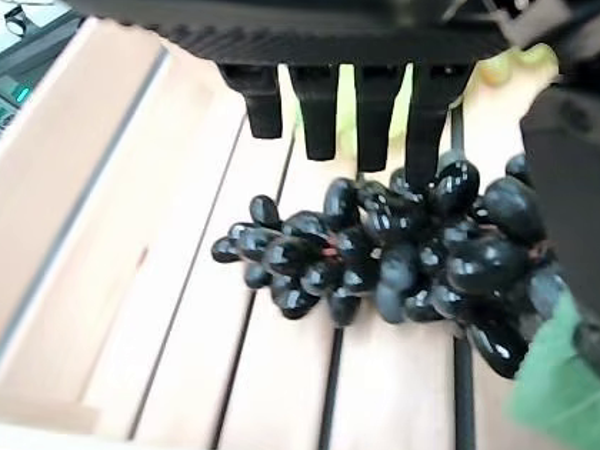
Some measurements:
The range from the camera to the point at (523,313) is one hundred thirty-seven millimetres.
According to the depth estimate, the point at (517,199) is one hundred thirty-two millimetres from the camera.
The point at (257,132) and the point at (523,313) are one hundred six millimetres apart.
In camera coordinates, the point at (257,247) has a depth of two hundred twenty-one millimetres.
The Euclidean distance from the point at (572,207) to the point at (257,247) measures one hundred seventy millimetres.
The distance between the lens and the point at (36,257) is two hundred ninety-two millimetres.
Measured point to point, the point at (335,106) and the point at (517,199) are sixty-six millimetres apart.
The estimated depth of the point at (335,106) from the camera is one hundred thirty millimetres.
